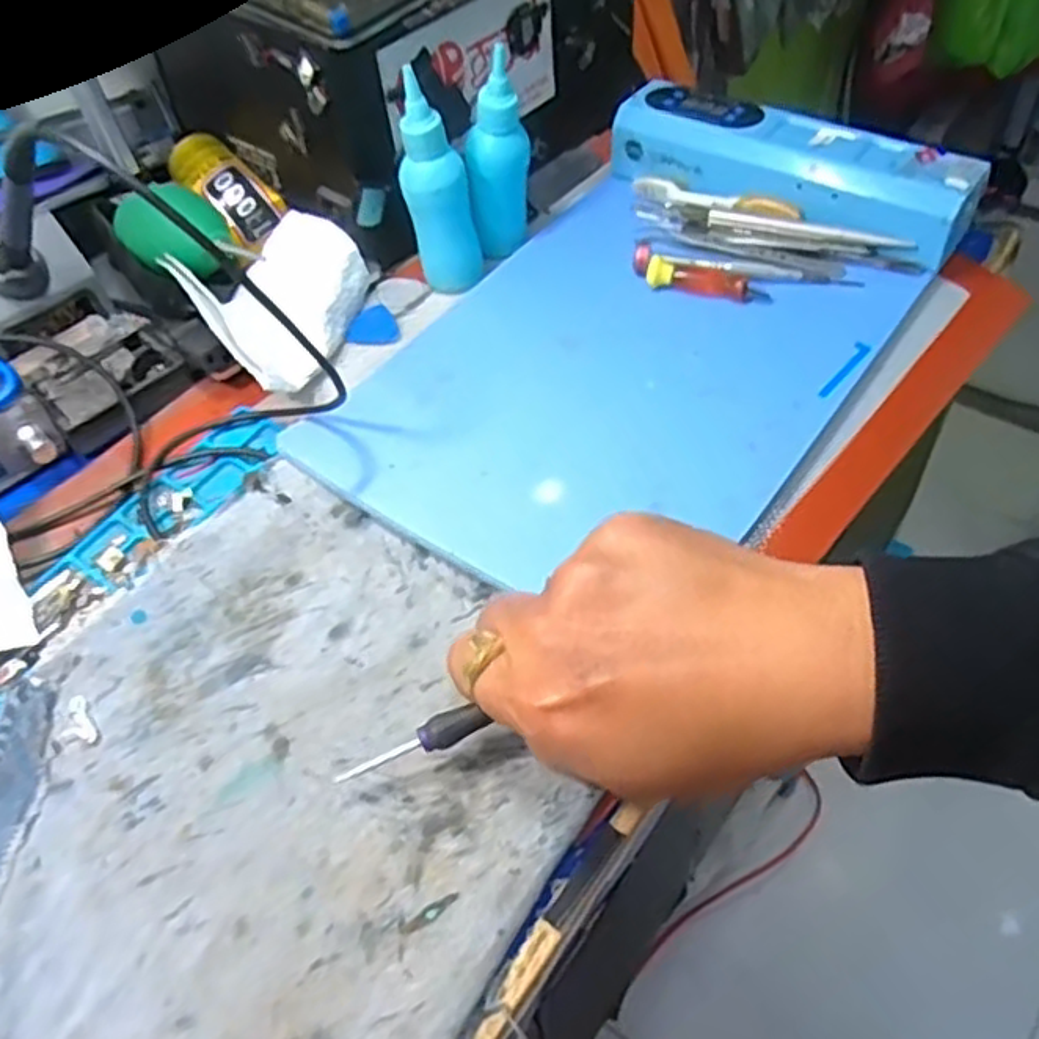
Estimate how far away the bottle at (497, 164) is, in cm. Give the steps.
Edges: (497, 42), (497, 260)
Real span ≈ 12.0 cm
Span in pixels = 260 - 42 = 218 px
Focal length ≈ 890 px
Depth = focal length · real span / span in pixels = 890 · 12.0 / 218 = 49.0 cm
